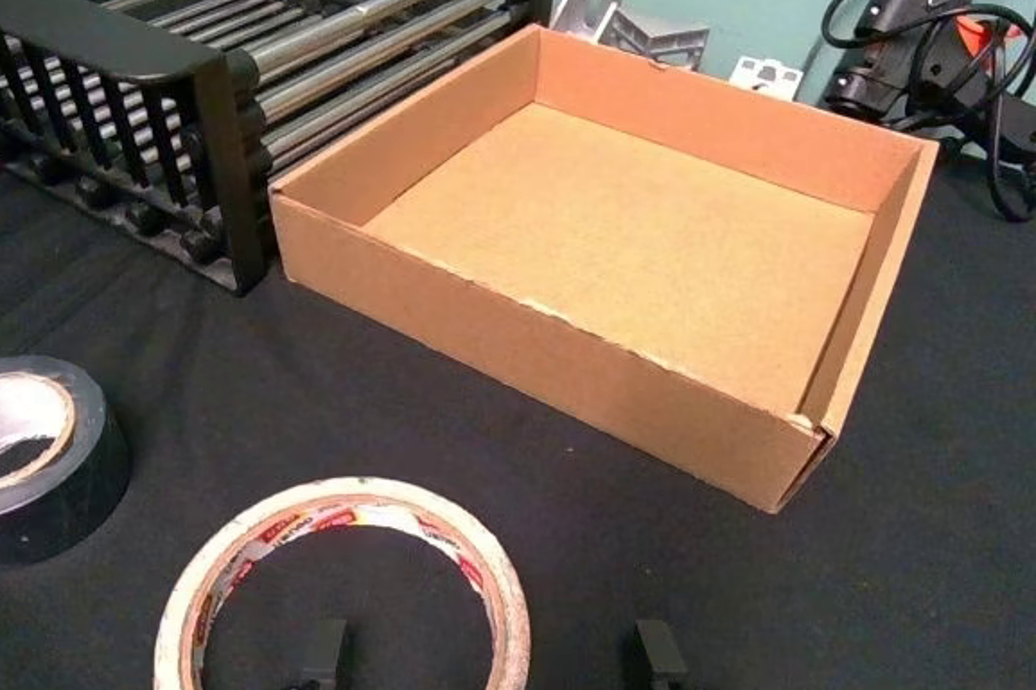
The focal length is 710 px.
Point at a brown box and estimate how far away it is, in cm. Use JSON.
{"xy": [632, 239], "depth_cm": 30.8}
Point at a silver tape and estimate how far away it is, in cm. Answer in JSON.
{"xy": [4, 455], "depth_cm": 22.0}
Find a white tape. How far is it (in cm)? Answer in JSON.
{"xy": [345, 624], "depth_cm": 17.7}
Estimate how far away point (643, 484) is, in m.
0.224
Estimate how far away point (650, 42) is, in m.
0.385
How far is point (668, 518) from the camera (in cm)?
21.7
